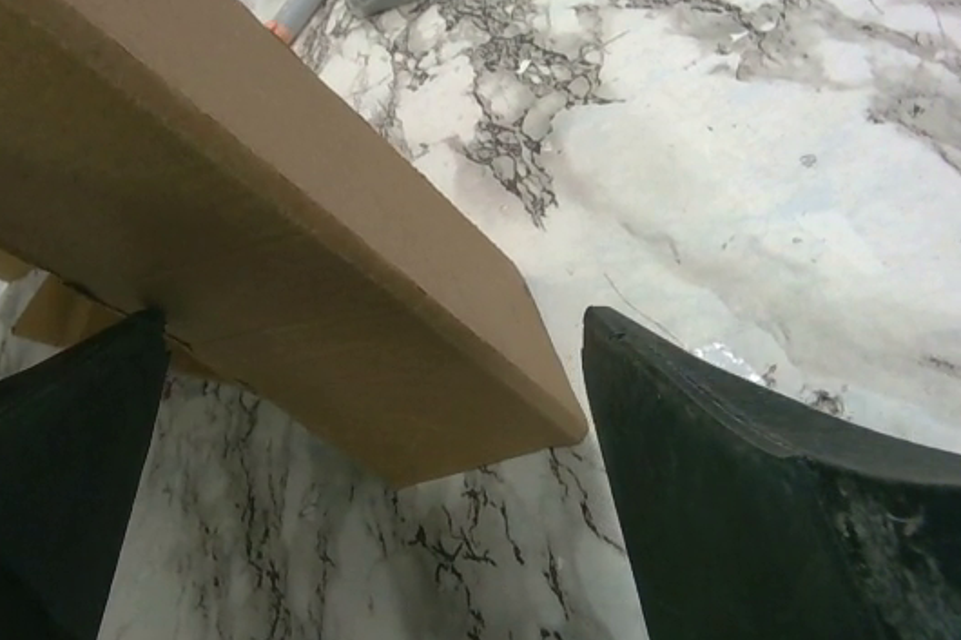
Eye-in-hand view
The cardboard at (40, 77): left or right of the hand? Left
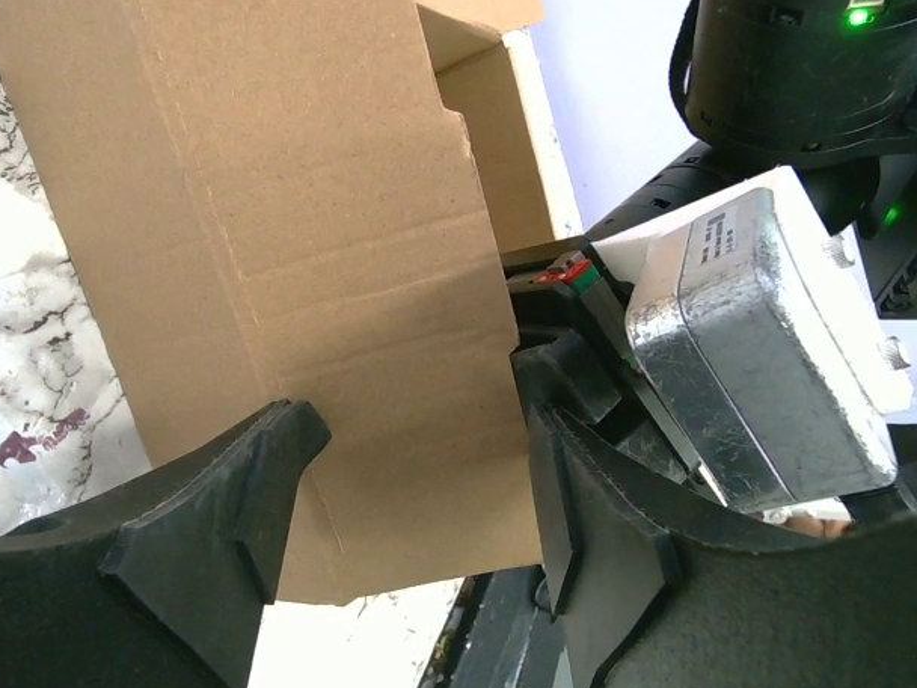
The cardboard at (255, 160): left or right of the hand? Left
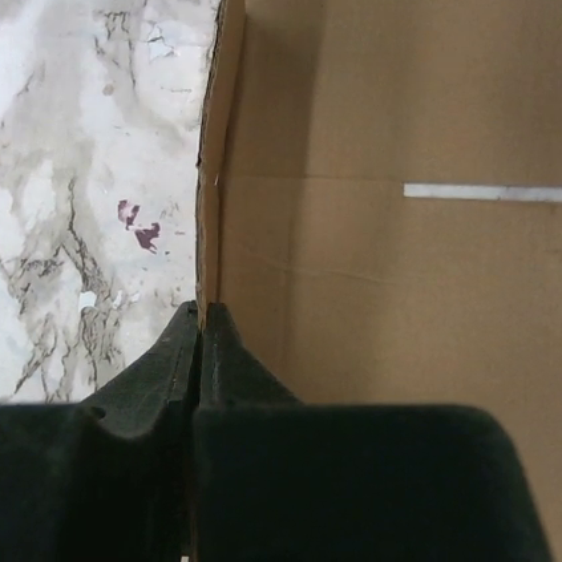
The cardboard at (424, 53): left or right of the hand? Right
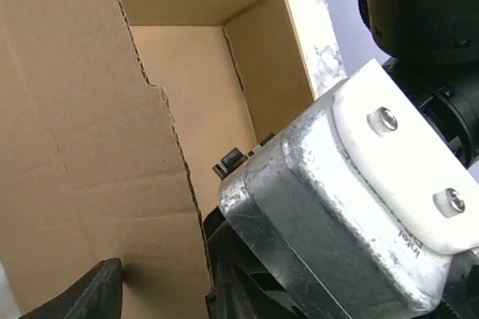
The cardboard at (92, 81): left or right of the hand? Left
